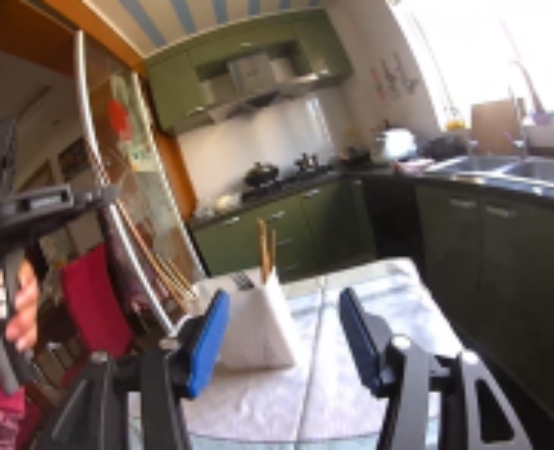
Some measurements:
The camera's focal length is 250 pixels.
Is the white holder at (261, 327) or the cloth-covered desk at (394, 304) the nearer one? the white holder
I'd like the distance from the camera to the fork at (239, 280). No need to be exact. 37 centimetres
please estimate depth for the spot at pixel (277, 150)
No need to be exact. 230 centimetres
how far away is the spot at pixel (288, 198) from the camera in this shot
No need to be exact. 186 centimetres
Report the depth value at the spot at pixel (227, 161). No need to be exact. 228 centimetres
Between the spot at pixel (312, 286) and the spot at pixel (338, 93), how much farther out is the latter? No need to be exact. 169 centimetres
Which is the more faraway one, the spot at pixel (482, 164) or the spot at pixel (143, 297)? the spot at pixel (143, 297)
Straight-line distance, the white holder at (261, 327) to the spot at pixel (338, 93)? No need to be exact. 254 centimetres
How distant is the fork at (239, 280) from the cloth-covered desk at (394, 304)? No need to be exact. 28 centimetres
